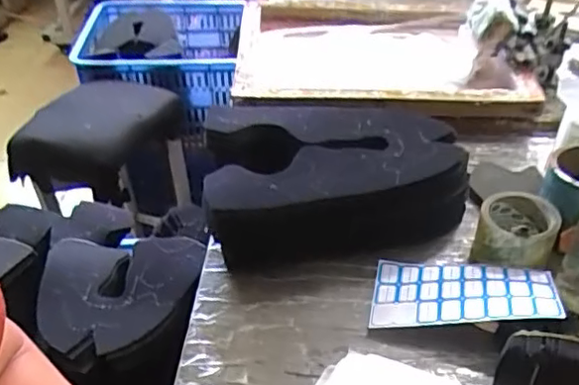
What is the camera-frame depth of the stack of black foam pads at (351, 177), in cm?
80.3
